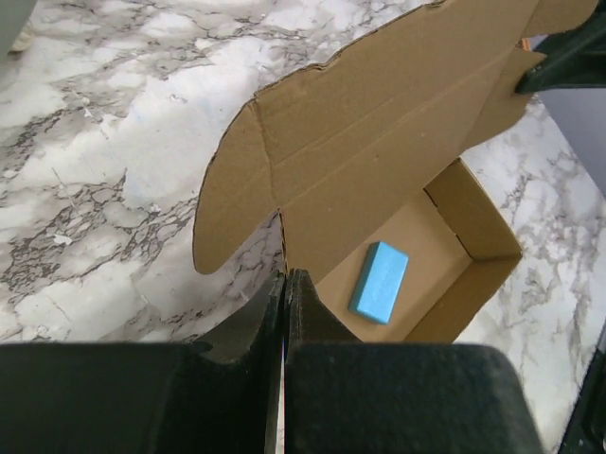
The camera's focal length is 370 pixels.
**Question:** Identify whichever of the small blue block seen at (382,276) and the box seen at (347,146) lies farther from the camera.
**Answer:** the small blue block

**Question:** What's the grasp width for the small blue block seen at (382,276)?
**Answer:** 3.2 cm

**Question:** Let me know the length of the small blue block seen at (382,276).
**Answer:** 5.8 cm

